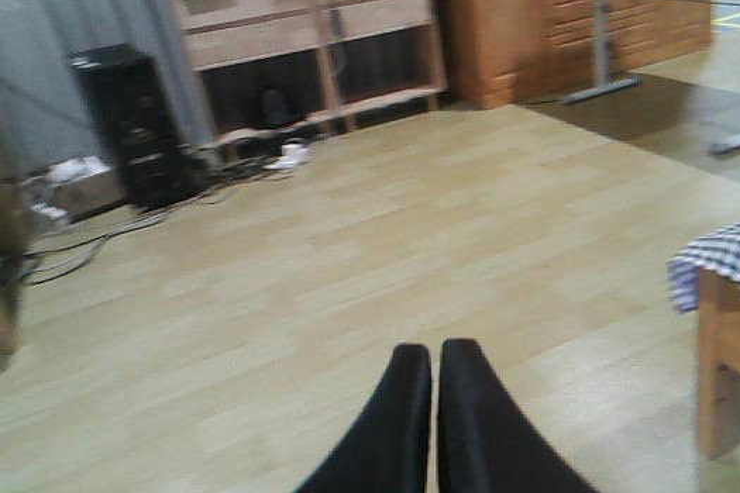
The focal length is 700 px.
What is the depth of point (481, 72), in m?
3.455
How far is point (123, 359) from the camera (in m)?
1.877
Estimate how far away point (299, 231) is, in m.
2.485
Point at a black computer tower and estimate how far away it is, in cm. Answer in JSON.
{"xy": [117, 76], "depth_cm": 262.9}
